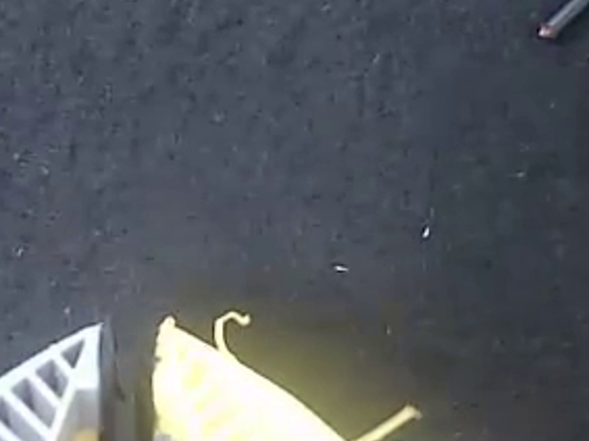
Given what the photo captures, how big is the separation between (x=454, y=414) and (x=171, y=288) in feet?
0.15

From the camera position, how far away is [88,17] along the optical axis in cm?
15.9

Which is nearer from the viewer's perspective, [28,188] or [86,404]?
[86,404]

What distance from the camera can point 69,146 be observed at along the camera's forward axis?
0.15 metres

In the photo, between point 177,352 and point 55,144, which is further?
point 55,144

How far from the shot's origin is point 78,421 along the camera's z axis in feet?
0.37

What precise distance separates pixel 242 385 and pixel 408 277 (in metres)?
0.05

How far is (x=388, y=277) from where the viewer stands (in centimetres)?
15.1

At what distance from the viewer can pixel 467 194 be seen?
6.14 inches

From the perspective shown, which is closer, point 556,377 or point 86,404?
point 86,404

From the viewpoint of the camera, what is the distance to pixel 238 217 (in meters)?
0.15

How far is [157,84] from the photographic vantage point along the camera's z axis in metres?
0.16

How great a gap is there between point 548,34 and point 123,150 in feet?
0.24

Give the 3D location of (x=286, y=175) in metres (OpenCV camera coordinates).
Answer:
(-0.001, -0.007, 0.154)

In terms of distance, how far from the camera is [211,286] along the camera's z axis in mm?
148

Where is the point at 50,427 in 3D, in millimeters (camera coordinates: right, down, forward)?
(-27, 23, 105)

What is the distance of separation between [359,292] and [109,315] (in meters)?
0.04

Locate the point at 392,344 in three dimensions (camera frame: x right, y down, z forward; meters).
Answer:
(0.015, 0.019, 0.148)

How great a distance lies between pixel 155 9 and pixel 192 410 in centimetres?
7.8

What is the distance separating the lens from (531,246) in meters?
0.15

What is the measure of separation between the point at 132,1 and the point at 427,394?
0.08m
